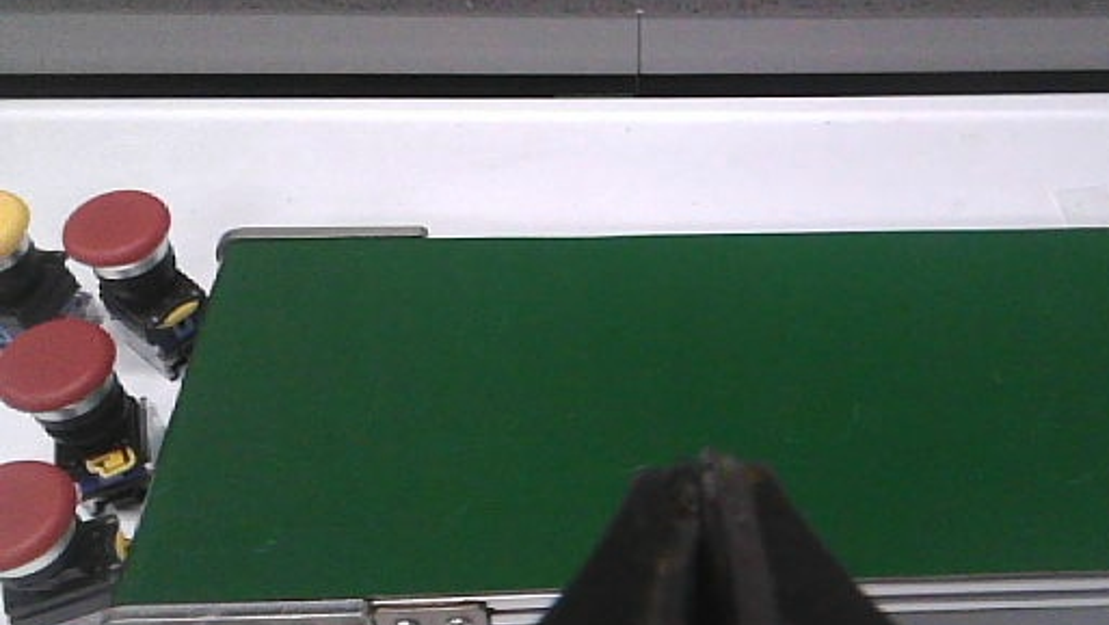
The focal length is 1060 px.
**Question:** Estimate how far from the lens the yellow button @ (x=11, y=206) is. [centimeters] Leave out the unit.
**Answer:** 40.6

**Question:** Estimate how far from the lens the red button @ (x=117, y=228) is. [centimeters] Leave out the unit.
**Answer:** 40.2

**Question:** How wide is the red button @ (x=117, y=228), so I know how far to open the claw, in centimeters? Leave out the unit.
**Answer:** 3.7

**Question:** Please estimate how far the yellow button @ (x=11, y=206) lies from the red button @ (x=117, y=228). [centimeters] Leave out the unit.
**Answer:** 4.3

